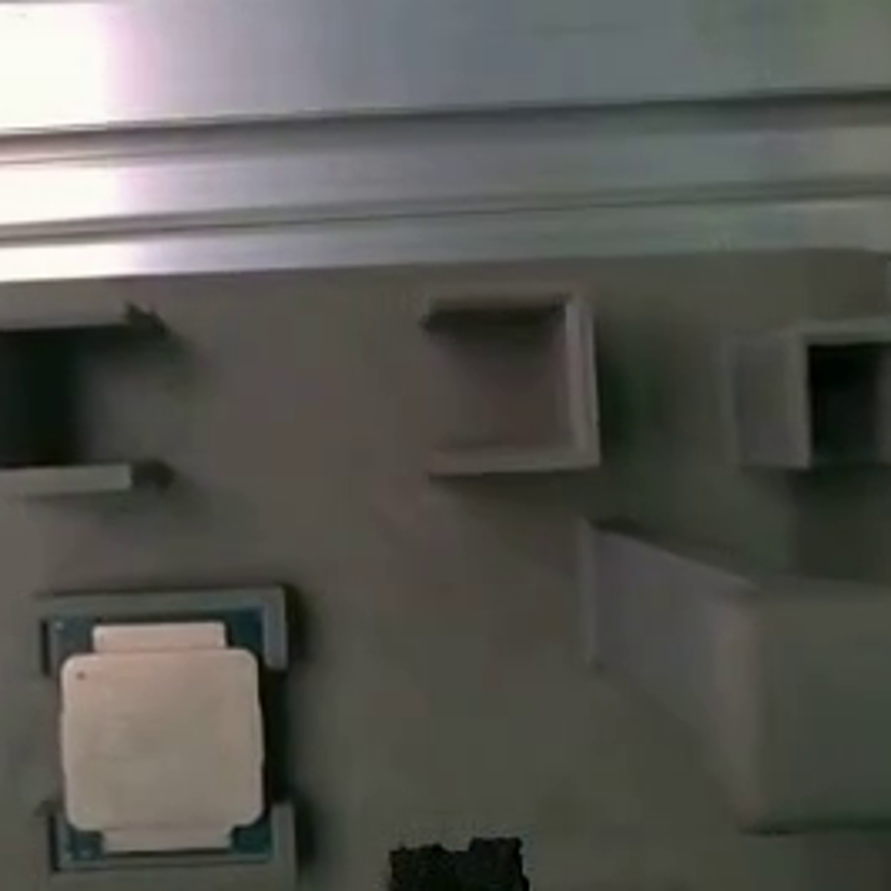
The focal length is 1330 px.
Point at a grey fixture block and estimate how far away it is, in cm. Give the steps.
Location: (802, 684)
Opposite edges: (767, 581), (767, 832)
Size in the image = 832 − 581 = 251 px
Real size ≈ 3.1 cm
Distance = focal length × real size / size in the image = 1330 × 3.1 / 251 = 16.4 cm
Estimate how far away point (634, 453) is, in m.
0.306
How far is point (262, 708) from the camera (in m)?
0.291
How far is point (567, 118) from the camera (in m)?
0.314
